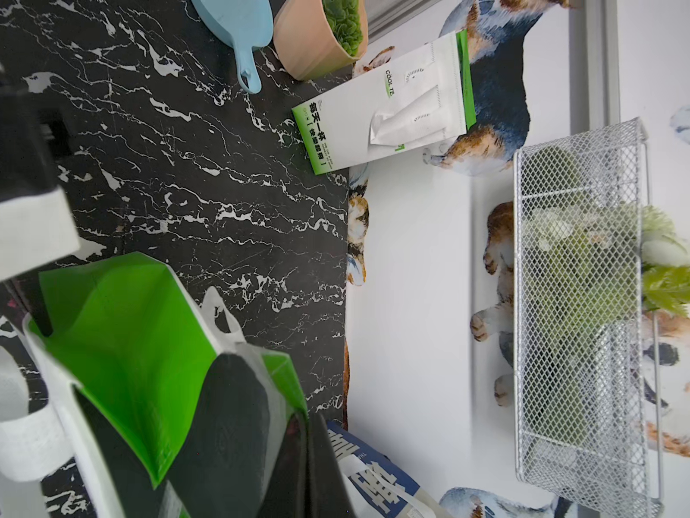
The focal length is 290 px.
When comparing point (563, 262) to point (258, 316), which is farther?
point (258, 316)

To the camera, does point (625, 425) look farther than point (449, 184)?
No

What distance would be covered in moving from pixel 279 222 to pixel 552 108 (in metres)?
0.460

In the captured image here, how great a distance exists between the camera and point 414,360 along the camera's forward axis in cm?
58.3

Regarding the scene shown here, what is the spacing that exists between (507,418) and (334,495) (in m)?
0.536

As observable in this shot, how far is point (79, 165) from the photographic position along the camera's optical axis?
267 mm

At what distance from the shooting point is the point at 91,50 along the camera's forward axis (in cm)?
28.0

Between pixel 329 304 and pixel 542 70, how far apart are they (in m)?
0.510

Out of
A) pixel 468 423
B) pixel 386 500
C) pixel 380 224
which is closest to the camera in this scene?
pixel 386 500

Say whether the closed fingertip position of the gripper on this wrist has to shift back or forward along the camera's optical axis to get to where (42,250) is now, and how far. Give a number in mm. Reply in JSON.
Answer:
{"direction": "back", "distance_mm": 21}

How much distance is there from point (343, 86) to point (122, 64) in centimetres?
29.5

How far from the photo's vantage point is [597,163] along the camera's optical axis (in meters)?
0.359

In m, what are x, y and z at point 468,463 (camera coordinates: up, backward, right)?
(-0.325, -0.518, 0.205)

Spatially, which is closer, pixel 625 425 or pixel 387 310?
pixel 625 425

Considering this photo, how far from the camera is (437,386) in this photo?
21.87 inches

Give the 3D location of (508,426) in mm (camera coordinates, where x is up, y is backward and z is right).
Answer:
(-247, -492, 254)

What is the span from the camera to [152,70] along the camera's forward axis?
32.8 cm

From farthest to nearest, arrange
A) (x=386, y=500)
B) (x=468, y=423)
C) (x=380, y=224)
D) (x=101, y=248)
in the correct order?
(x=380, y=224)
(x=468, y=423)
(x=386, y=500)
(x=101, y=248)

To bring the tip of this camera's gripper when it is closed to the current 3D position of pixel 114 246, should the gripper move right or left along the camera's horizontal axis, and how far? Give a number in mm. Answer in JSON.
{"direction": "left", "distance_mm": 243}

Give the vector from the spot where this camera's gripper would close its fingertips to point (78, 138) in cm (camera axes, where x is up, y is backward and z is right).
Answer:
(16.9, -17.3, -26.4)

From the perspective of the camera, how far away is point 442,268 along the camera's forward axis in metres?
0.567

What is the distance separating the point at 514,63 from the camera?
53.1 cm

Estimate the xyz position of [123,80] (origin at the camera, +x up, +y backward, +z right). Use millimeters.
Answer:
(190, -302, -253)

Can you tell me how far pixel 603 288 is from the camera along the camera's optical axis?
13.57 inches

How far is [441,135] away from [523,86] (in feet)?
0.647

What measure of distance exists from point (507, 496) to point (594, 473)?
197 mm

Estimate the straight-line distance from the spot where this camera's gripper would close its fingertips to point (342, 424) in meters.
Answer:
0.597
